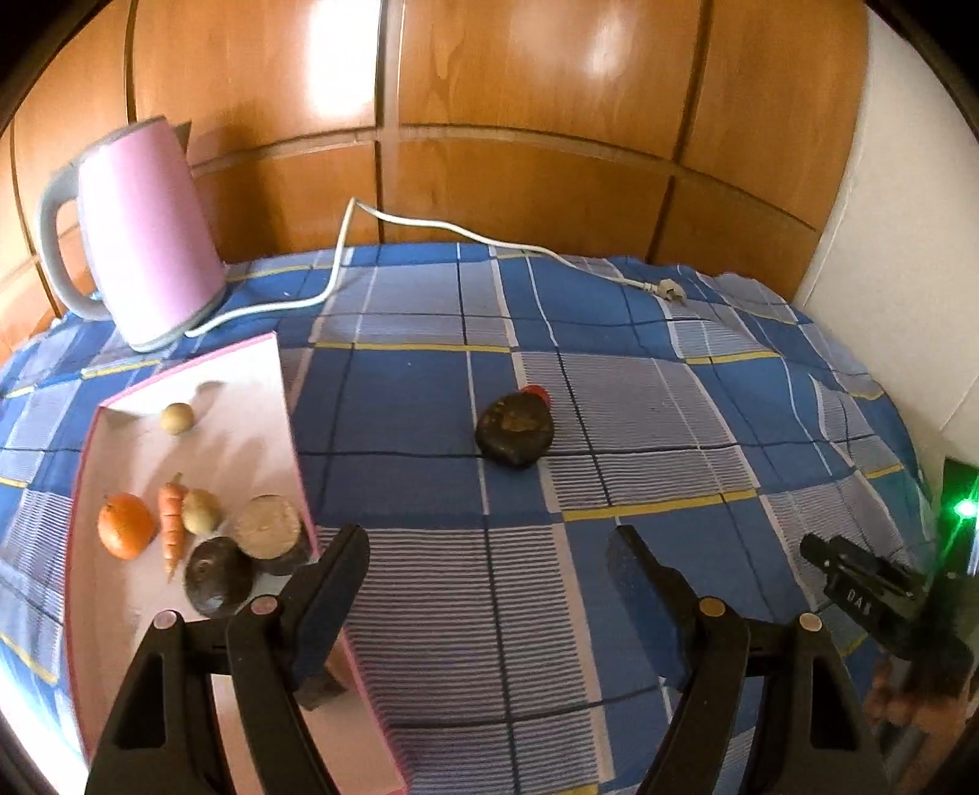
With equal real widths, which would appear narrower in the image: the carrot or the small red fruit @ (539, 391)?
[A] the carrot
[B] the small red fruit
[B] the small red fruit
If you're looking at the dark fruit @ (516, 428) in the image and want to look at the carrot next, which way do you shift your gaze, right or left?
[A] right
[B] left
[B] left
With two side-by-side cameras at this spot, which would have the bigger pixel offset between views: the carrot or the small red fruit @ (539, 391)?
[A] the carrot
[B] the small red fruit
[A] the carrot
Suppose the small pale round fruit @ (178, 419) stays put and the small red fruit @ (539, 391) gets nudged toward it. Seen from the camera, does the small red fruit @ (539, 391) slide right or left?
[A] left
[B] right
[A] left
